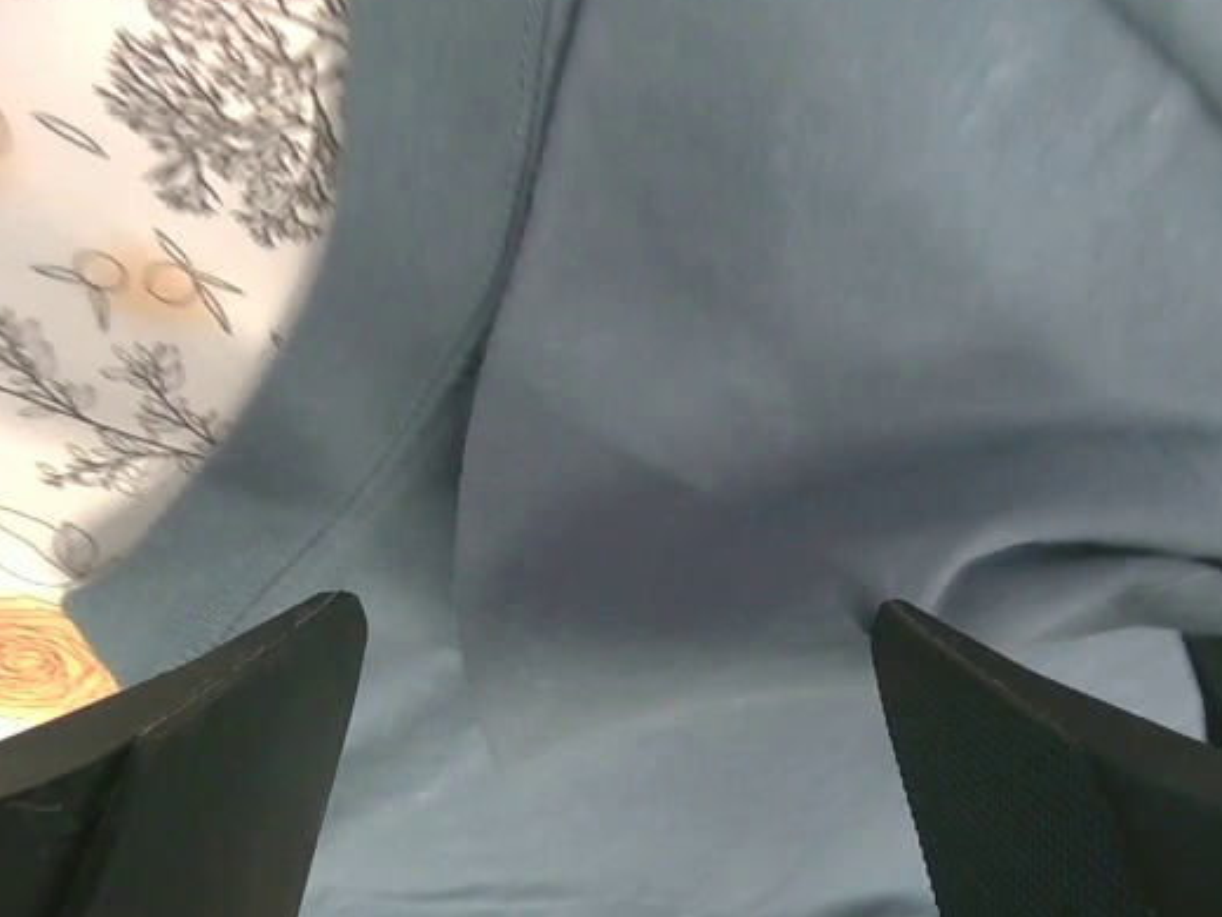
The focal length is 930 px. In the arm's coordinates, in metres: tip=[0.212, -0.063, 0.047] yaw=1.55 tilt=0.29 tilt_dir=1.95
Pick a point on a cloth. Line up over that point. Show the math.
Cloth: pixel (786, 278)
Where the gripper would land: (567, 484)
Error right in the image ≈ 0.037 m
Error up in the image ≈ 0.038 m
Image right, in the arm's axes = (cos(yaw), sin(yaw)) = (cos(1.55), sin(1.55)) = (0.021, 1.000)
Image up, in the arm's axes = (-sin(yaw), cos(yaw)) = (-1.000, 0.021)
Move = error right × image right + error up × image up = 0.037 × (0.021, 1.000) + 0.038 × (-1.000, 0.021) = (-0.037, 0.038) m
New position = tip + move = (0.212, -0.063) + (-0.037, 0.038) = (0.175, -0.025) m
Length of the move = √((-0.037)² + 0.038²) = 0.053 m
Lined up already (within 0.02 m)? 0.053 ≥ 0.02, so no
